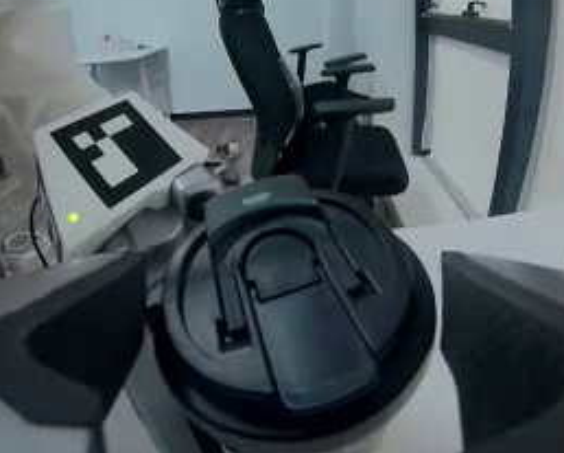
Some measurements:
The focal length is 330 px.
Please report the distance between the lens and point [457, 272].
Answer: 0.08 m.
Report the point-to-point distance between point [221, 82] and point [453, 5].
Answer: 2.29 m.
Point [221, 82] is how far from the camera?
Answer: 2.96 m.
Let me know the depth of point [477, 224].
Answer: 0.39 m.
How far into the scene is point [215, 134], counting from the camera?
Answer: 2.91 m.
From where the camera stands, is point [453, 5] or point [392, 95] closer?
Answer: Point [453, 5].
